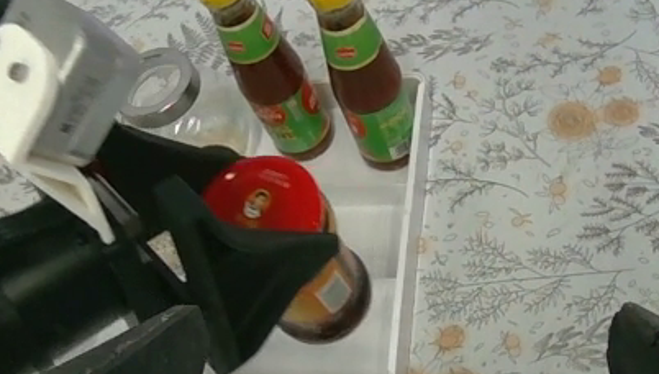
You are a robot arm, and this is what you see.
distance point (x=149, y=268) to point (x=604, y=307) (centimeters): 34.6
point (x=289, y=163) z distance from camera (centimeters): 35.8
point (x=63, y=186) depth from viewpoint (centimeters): 23.5
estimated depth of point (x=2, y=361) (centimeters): 25.6
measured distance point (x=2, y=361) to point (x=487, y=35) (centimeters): 50.9
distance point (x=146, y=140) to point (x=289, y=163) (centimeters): 7.0
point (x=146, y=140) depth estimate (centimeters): 32.4
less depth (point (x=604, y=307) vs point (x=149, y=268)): point (x=149, y=268)
